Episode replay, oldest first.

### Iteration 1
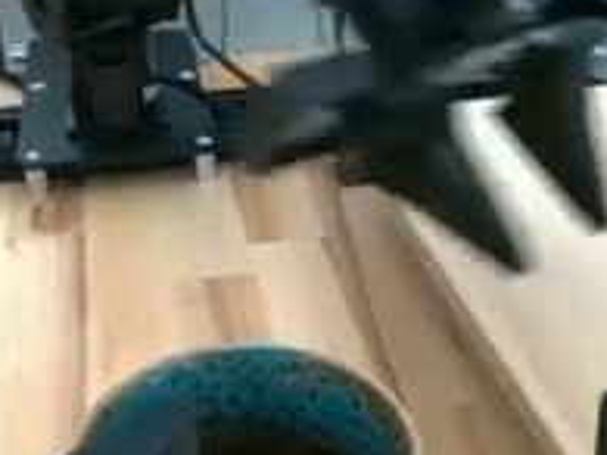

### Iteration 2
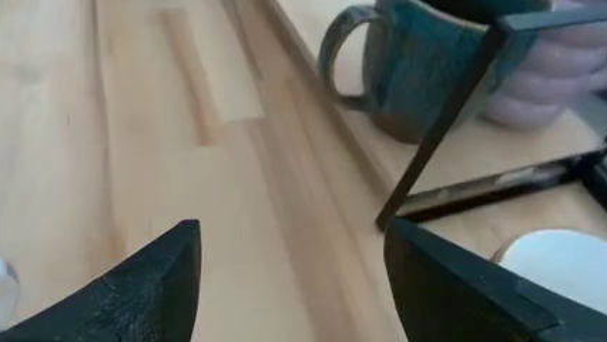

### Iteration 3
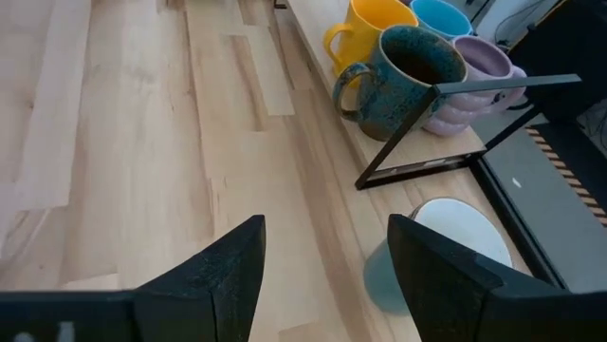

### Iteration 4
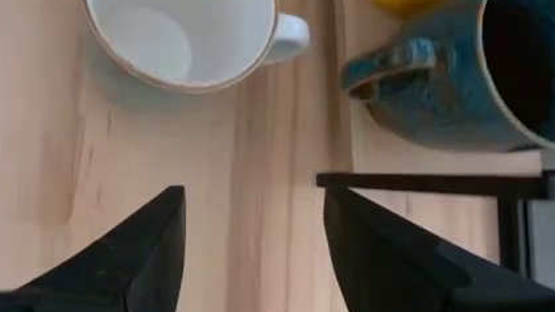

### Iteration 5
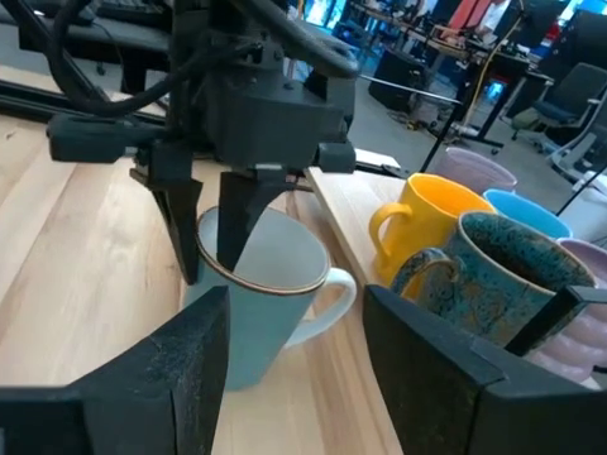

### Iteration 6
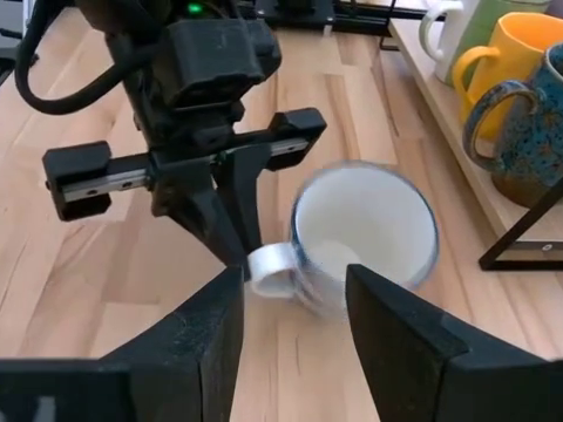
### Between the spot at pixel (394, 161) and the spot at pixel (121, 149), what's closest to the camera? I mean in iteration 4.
The spot at pixel (121, 149), I think.

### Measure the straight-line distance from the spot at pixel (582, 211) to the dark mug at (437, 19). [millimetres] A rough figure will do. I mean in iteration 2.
Best guess: 245 millimeters.

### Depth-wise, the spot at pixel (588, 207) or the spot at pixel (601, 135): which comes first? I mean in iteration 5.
Pretty sure it's the spot at pixel (588, 207).

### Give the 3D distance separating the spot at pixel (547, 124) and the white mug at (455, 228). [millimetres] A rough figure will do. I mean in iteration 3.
They're about 2400 millimeters apart.

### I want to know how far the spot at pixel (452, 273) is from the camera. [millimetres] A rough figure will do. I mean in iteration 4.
It's 68 millimeters away.

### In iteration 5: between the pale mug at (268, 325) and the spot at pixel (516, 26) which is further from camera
It's the spot at pixel (516, 26).

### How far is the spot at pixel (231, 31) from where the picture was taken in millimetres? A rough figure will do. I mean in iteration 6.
I'd estimate 196 millimeters.

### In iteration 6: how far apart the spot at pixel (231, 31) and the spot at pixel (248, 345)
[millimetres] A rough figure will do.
My estimate is 211 millimeters.

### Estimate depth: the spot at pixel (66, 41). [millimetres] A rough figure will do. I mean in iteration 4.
That's 271 millimeters.

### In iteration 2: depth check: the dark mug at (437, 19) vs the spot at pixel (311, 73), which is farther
The spot at pixel (311, 73) is further.

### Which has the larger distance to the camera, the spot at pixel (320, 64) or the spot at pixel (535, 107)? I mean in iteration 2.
Looks like the spot at pixel (535, 107).

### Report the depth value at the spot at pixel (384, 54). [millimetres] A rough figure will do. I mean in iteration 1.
Looks like 373 millimeters.

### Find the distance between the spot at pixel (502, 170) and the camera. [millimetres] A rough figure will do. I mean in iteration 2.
357 millimeters or so.

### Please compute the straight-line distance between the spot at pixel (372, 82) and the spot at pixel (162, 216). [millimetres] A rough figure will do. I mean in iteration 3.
It's about 266 millimeters.

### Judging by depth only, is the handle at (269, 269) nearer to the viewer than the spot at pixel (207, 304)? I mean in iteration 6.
No.

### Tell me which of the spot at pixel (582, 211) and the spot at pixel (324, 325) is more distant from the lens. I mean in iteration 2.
The spot at pixel (582, 211) is farther.

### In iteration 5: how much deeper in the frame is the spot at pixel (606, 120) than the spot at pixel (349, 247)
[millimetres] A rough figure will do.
Close to 2607 millimeters.

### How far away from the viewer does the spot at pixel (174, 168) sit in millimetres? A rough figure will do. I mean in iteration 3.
Approximately 362 millimeters.

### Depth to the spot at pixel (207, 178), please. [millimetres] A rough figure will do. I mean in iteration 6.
Close to 223 millimeters.

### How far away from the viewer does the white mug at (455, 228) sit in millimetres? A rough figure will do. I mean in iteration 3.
I'd say 265 millimeters.

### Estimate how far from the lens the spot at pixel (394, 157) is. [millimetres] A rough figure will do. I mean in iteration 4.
Roughly 334 millimeters from the viewpoint.

